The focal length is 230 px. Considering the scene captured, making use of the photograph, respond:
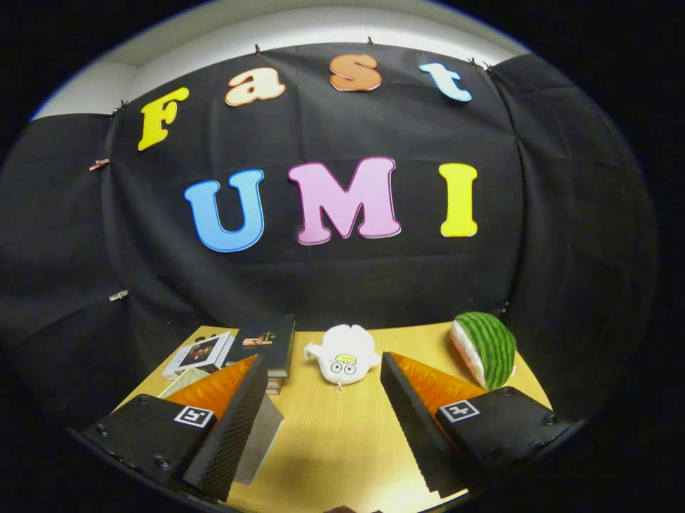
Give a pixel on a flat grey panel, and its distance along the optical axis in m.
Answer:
(263, 436), 0.294 m

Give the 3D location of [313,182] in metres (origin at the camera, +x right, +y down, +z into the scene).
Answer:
(-0.095, -0.289, 0.758)

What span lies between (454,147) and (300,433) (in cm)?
110.0

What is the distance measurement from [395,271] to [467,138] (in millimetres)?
673

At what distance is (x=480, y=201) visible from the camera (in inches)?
30.42

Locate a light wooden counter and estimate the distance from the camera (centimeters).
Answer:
(333, 434), 35.4 centimeters

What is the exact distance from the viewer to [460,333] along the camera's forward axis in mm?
504

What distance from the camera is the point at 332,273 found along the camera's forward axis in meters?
0.856

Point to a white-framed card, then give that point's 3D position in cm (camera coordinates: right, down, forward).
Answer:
(198, 354), at (-41.6, 32.6, 52.9)

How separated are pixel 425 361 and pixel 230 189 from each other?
0.921 meters

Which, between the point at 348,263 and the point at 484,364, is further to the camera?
the point at 348,263

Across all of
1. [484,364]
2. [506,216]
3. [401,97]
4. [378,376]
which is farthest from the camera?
[506,216]

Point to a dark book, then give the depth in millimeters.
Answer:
[264, 340], 565 millimeters

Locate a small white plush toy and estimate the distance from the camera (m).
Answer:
[342,357], 0.516 m

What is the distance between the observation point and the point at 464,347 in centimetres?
46.6

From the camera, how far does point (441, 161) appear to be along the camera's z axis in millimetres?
732

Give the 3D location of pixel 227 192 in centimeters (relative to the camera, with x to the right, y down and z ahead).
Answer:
(-42.1, -28.0, 76.4)

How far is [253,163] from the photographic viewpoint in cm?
73.5

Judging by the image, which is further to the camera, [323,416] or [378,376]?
[378,376]

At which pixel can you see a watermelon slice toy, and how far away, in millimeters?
(485, 348), 414 millimeters

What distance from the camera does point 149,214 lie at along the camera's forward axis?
0.751 m

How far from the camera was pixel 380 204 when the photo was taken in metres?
0.781

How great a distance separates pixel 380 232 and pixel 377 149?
1.100ft
